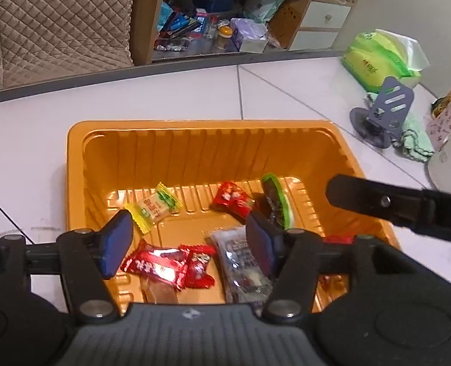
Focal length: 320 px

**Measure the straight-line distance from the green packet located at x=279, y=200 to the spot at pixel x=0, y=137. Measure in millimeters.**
293 mm

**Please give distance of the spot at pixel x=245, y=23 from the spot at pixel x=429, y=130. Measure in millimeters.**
787 mm

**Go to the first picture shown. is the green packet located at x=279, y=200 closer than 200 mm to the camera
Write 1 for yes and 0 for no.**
0

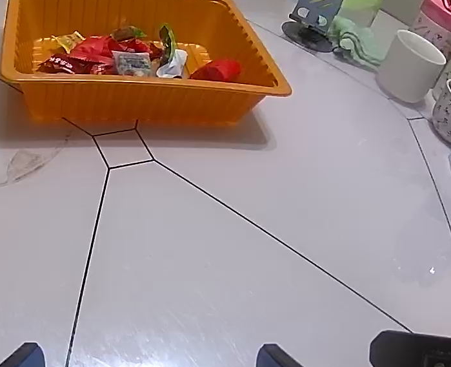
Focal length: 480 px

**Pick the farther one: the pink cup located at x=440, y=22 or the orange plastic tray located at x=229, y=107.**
the pink cup

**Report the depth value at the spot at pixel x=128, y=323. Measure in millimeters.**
326 mm

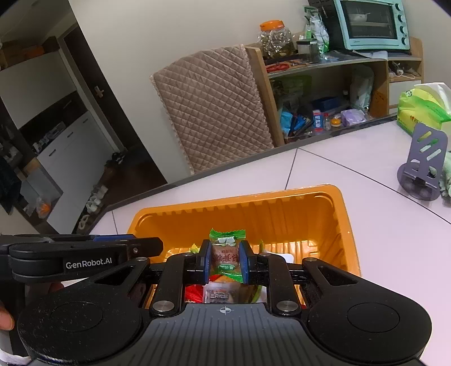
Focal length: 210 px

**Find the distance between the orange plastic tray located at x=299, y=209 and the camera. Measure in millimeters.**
225 mm

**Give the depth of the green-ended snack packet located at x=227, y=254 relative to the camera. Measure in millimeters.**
136 mm

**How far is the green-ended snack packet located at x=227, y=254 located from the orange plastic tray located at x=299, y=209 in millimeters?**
123 mm

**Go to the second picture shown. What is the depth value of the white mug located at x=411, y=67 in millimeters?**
644 mm

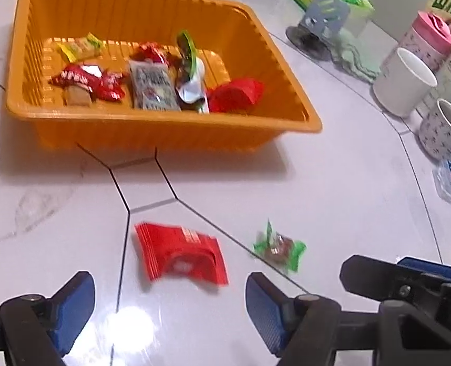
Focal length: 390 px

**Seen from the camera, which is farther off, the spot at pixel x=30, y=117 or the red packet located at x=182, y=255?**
the red packet located at x=182, y=255

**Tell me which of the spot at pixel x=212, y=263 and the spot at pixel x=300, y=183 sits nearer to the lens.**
the spot at pixel x=212, y=263

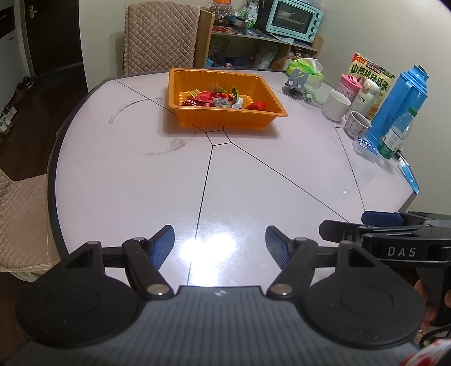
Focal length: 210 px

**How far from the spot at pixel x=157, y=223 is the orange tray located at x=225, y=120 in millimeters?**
280 mm

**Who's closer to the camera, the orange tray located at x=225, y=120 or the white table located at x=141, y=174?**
the white table

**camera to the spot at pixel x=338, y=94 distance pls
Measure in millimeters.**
618 mm

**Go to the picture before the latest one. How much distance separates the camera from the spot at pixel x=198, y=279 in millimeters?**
297 mm

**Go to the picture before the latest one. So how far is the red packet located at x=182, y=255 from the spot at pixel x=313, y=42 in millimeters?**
485 mm

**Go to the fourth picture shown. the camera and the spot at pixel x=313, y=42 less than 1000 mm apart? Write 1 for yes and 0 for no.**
1

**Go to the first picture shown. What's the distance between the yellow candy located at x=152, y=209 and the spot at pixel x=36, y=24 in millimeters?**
794 mm

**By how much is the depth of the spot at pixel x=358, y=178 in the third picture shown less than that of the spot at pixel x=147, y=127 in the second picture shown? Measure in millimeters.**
192 mm

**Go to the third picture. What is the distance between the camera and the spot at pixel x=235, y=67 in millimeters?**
774 mm

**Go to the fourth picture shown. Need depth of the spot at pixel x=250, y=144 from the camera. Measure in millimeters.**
390 mm

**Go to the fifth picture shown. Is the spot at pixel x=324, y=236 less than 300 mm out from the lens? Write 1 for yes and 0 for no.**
1

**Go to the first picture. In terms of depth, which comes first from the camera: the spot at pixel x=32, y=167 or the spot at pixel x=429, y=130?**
the spot at pixel x=32, y=167

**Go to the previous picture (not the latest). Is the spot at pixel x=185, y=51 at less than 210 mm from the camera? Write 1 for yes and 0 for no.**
0

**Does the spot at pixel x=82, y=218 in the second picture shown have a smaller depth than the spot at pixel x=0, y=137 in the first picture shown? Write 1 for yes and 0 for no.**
0

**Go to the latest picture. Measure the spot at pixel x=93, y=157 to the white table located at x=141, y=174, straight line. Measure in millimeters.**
120 mm

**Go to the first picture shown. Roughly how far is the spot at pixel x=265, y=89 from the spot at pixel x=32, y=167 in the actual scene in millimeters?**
335 mm

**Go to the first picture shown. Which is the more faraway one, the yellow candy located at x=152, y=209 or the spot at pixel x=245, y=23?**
the spot at pixel x=245, y=23

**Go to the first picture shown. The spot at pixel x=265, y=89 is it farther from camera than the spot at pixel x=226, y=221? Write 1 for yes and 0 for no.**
1

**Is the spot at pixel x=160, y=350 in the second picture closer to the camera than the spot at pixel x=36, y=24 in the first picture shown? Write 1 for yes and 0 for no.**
1

